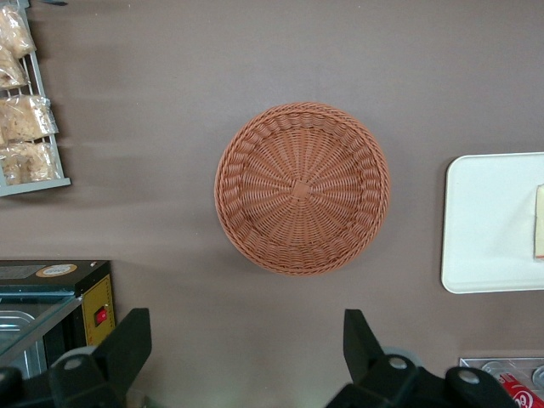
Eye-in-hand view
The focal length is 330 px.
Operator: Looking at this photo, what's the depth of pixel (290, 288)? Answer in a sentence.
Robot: From the lens, pixel (290, 288) is about 644mm away.
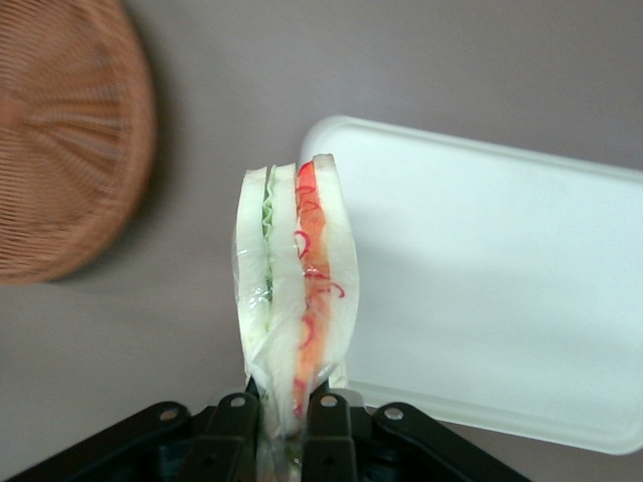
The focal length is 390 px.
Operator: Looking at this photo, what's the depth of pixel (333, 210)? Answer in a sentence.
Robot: From the lens, pixel (333, 210) is about 159mm away.
